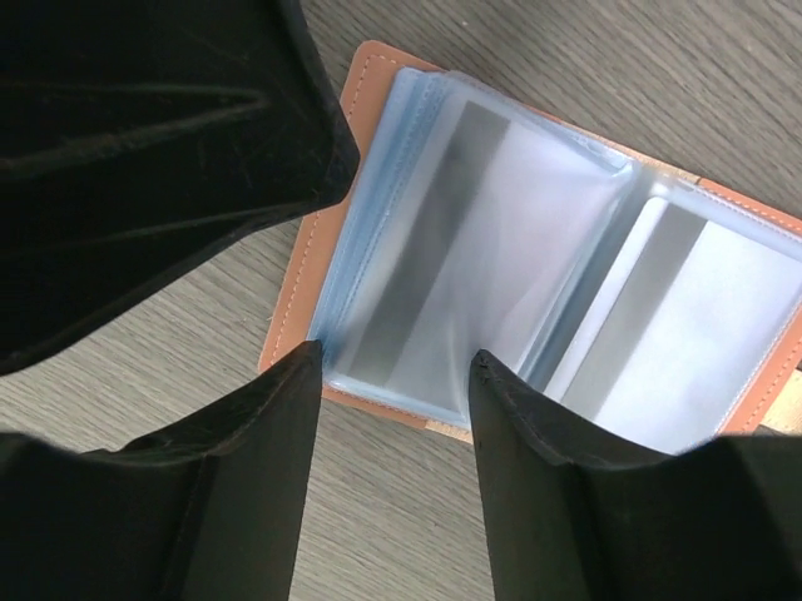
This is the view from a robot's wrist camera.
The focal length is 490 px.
To line up with the card holder seen at x=499, y=232, the gripper must shift right.
